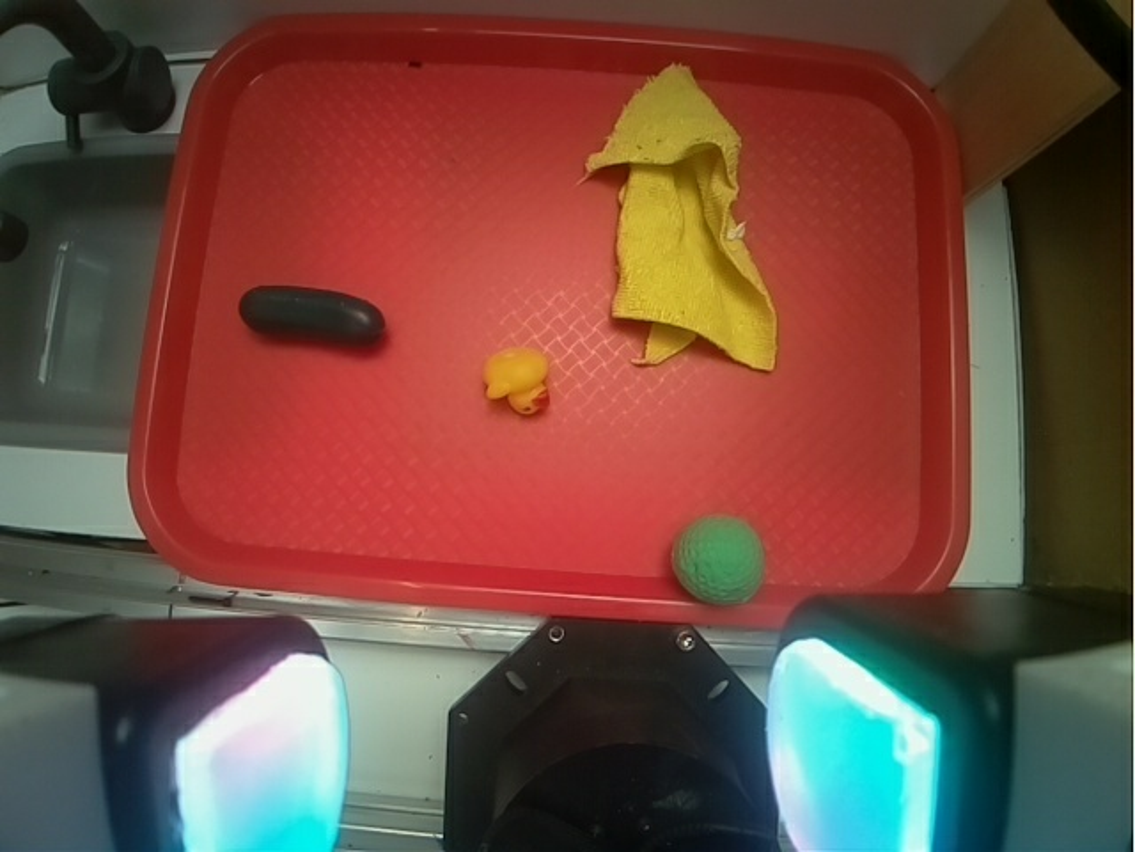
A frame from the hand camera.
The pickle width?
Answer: 2.7 centimetres
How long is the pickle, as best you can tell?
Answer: 7.6 centimetres
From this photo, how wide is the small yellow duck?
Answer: 3.1 centimetres
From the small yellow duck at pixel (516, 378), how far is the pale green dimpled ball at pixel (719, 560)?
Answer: 12.7 centimetres
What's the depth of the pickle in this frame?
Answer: 28.5 centimetres
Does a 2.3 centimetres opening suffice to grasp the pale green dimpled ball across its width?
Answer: no
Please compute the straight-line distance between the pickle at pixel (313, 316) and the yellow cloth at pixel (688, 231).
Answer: 19.6 centimetres
